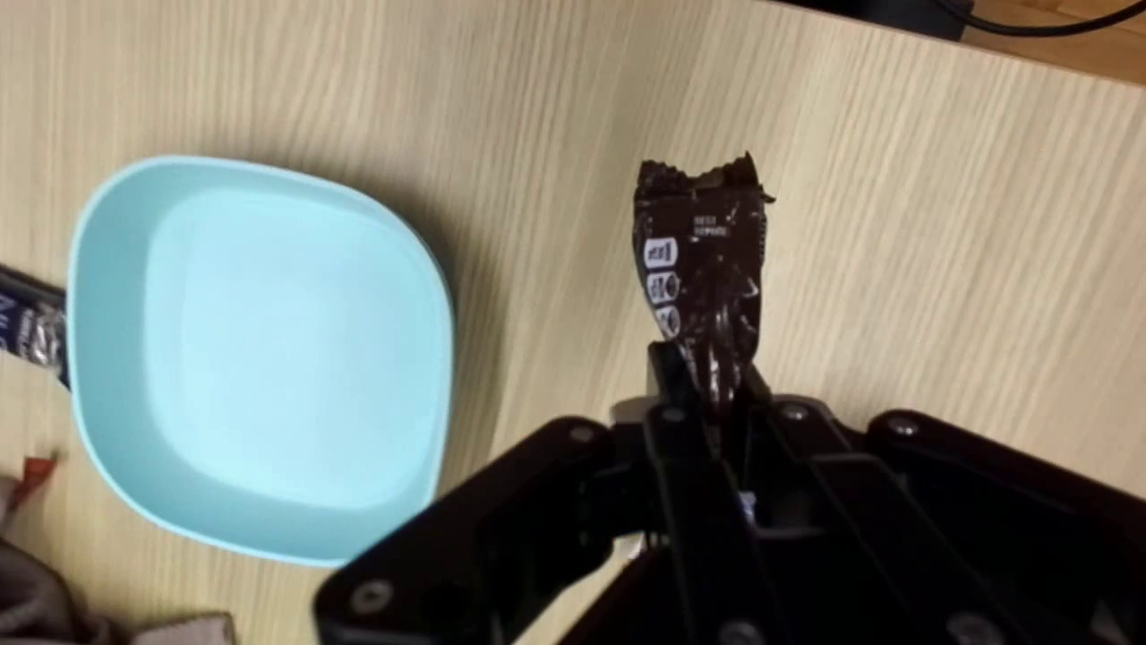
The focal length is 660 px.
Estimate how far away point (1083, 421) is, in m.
0.287
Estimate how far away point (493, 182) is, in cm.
30.3
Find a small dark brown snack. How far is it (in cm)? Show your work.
Pixel: (702, 222)
Endpoints: (641, 282), (759, 287)
Apparent size = √((759 − 641)² + (287 − 282)²) = 118 px
Actual size ≈ 2.5 cm
Distance from the camera = focal length × actual size / apparent size = 660 × 2.5 / 118 = 14.0 cm
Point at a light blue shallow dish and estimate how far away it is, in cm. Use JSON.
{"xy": [260, 319], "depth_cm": 33.3}
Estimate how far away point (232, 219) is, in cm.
32.4
